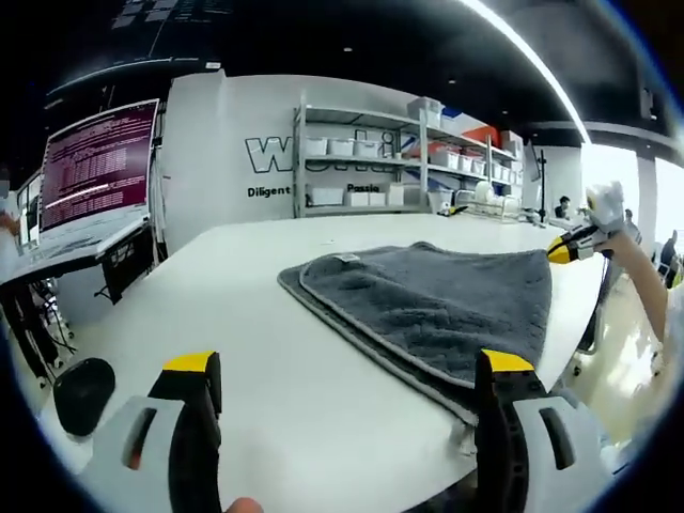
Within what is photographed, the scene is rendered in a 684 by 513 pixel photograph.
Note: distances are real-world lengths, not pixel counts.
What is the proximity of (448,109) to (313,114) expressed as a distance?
9.298ft

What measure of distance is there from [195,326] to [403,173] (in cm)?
340.1

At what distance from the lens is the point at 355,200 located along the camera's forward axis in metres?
2.681

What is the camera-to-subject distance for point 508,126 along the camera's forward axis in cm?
369.3

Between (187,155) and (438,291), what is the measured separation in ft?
9.460

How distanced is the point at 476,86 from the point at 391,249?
3.829 m

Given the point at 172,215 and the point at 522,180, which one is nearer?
the point at 172,215

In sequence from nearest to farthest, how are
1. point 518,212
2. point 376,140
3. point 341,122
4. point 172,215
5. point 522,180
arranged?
point 518,212 → point 172,215 → point 341,122 → point 376,140 → point 522,180

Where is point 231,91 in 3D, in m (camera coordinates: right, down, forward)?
(-1.459, -2.084, 2.032)

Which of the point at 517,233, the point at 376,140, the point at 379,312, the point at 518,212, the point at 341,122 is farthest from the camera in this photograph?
the point at 376,140

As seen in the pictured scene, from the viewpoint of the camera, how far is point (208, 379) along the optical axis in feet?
0.238

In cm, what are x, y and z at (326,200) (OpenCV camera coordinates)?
(-23.3, -64.8, 259.8)

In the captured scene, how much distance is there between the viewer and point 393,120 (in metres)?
2.451

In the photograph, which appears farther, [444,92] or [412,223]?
[444,92]

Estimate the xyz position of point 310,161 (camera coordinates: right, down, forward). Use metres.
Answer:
(-0.455, -1.187, 2.676)

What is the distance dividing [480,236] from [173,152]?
2.986 m

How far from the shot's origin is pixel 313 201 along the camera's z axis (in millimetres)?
2544

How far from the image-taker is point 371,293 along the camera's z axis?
0.284 m

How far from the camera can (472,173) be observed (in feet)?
10.031

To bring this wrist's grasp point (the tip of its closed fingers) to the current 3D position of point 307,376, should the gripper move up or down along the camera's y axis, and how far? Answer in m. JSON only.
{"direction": "down", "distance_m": 0.052}

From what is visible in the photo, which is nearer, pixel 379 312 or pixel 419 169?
pixel 379 312

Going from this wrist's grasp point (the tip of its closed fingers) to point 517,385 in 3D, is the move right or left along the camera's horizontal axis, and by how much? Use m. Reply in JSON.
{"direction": "right", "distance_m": 0.076}

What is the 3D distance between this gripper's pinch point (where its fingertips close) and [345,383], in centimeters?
6.7

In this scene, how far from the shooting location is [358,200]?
8.843ft

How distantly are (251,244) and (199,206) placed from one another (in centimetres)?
223.8

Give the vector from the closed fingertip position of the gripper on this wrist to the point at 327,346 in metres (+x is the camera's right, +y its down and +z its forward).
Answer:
(-0.016, 0.040, 0.088)

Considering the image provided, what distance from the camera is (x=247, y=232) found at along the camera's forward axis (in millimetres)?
818
